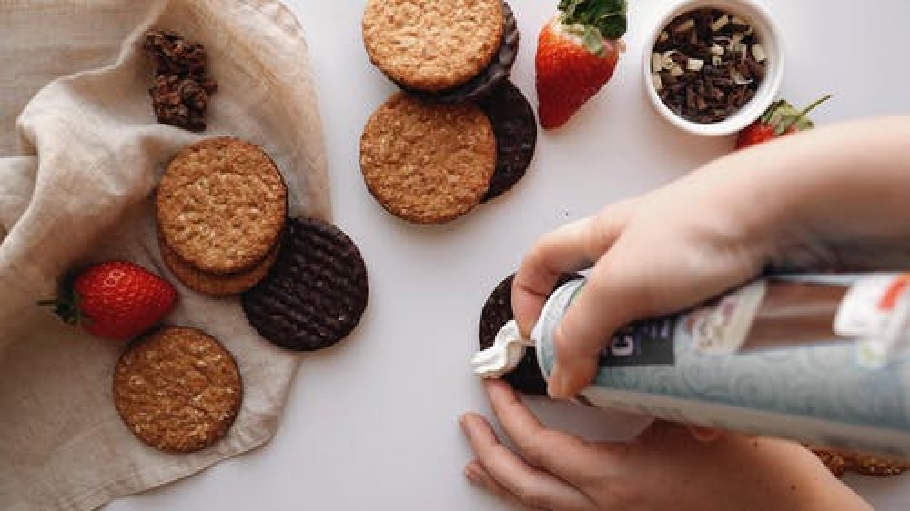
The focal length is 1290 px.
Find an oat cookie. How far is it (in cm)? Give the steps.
Position in the image: (221, 206)
Edges: (219, 273), (222, 137)
Size in the image = √((222 - 219)² + (273 - 137)²) = 136 px
Real size ≈ 7.0 cm
Depth = focal length × real size / size in the image = 1290 × 7.0 / 136 = 66.4 cm
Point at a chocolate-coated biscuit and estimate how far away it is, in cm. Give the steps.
Position in the image: (428, 159)
Edges: (361, 150), (494, 168)
Size in the image = √((494 - 361)² + (168 - 150)²) = 134 px
Real size ≈ 6.9 cm
Depth = focal length × real size / size in the image = 1290 × 6.9 / 134 = 66.4 cm
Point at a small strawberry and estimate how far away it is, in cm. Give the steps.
Position in the image: (115, 299)
Edges: (39, 302), (175, 297)
Size in the image = √((175 - 39)² + (302 - 297)²) = 136 px
Real size ≈ 6.9 cm
Depth = focal length × real size / size in the image = 1290 × 6.9 / 136 = 65.4 cm
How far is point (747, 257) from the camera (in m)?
0.50
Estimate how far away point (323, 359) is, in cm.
68.0
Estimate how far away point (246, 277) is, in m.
0.67
